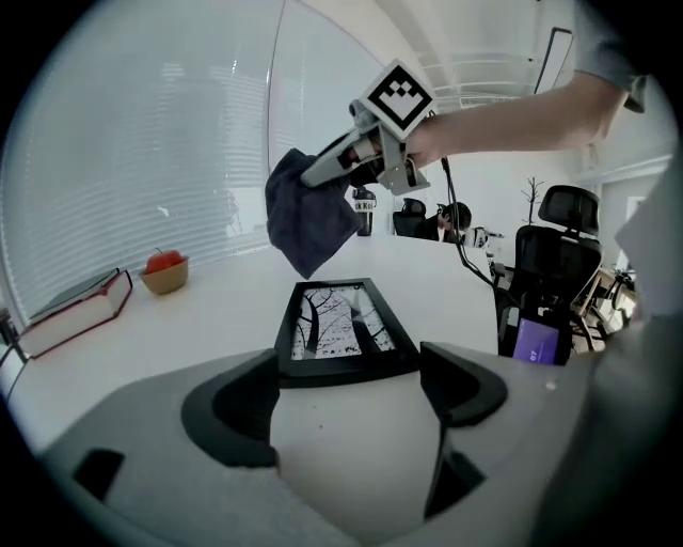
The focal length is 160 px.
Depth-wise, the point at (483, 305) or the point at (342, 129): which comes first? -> The point at (483, 305)
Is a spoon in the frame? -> No
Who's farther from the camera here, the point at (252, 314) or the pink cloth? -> Pink cloth not visible
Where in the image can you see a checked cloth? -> Can't see any checked cloth
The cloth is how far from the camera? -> 216 mm
